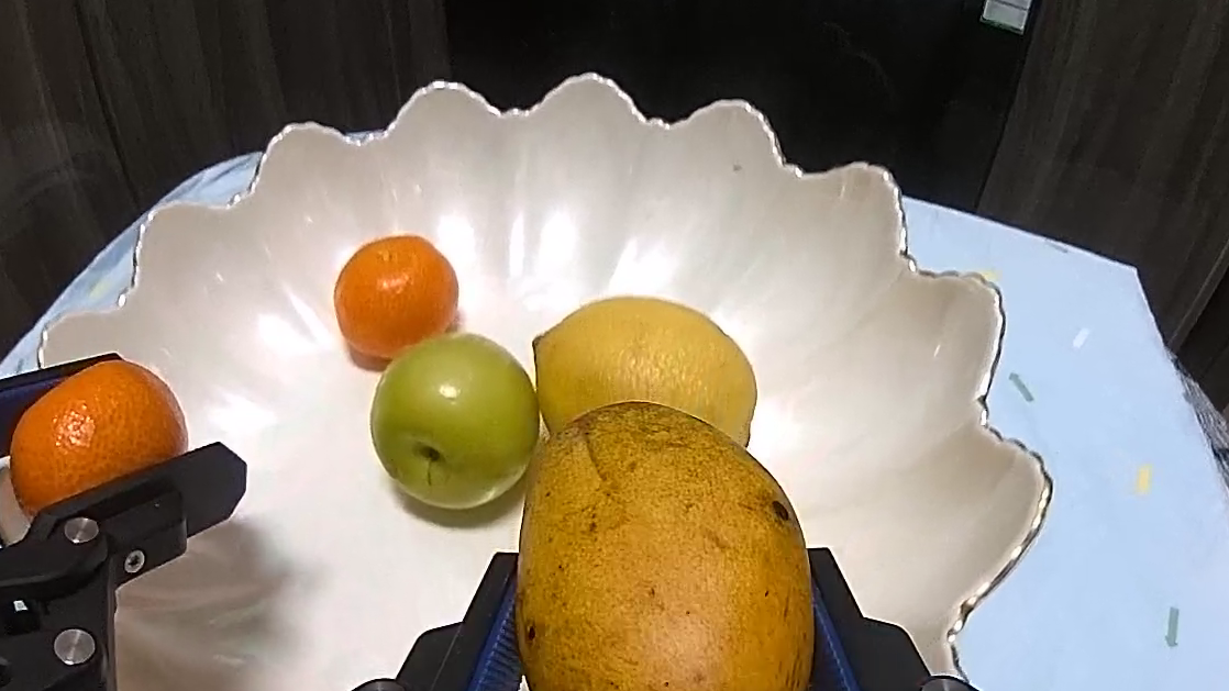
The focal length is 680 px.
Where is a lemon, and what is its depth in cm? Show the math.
Pixel: (617, 349)
Edge pixels: (534, 360), (754, 375)
Span in pixels = √((754 - 534)² + (375 - 360)²) = 221 px
Physical span ≈ 5.9 cm
Depth = focal length · physical span / span in pixels = 680 · 5.9 / 221 = 18.2 cm
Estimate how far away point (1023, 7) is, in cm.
48.0
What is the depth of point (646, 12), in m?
0.59
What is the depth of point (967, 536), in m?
0.14
